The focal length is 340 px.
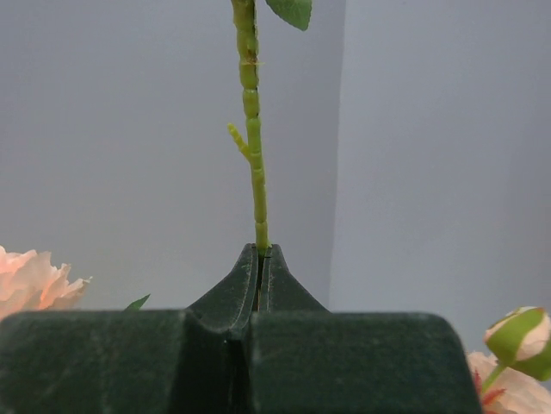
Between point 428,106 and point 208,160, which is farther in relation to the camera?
point 208,160

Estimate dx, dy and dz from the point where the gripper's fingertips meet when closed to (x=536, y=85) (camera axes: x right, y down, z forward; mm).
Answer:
(244, -132, 157)

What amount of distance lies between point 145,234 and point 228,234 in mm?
129

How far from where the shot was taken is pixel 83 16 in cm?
38.6

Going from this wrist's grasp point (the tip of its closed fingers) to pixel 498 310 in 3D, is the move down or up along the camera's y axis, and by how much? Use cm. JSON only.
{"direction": "down", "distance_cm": 9.2}

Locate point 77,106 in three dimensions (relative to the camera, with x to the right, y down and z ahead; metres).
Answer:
(-0.248, -0.127, 0.414)

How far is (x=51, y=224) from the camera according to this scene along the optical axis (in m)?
0.443

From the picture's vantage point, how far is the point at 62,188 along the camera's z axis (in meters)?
0.436

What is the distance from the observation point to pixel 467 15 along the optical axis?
35.1cm

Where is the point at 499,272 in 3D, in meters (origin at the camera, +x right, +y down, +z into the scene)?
(0.239, 0.068, 0.359)

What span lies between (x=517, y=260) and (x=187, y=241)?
43.4 centimetres

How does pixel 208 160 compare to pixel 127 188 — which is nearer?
pixel 127 188

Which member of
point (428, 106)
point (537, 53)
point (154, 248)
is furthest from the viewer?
point (154, 248)

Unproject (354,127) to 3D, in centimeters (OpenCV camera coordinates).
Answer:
(12.2, -13.0, 54.1)

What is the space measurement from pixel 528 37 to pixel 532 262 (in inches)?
8.36

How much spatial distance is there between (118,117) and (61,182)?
0.111 m

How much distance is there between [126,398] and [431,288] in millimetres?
485

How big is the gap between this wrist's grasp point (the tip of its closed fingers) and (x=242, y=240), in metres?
0.433

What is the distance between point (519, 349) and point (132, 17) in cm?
48.4

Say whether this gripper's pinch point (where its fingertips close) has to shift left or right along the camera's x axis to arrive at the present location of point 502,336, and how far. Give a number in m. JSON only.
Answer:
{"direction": "right", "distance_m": 0.108}

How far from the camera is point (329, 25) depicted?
0.505 m

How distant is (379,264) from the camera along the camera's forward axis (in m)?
0.546

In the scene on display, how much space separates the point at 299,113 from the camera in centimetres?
53.6

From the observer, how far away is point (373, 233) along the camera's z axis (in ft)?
1.797

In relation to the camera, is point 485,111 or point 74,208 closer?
point 485,111

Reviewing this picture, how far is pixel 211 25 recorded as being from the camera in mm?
440

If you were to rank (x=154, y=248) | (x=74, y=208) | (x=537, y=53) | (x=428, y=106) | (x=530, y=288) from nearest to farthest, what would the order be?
(x=537, y=53), (x=530, y=288), (x=428, y=106), (x=74, y=208), (x=154, y=248)
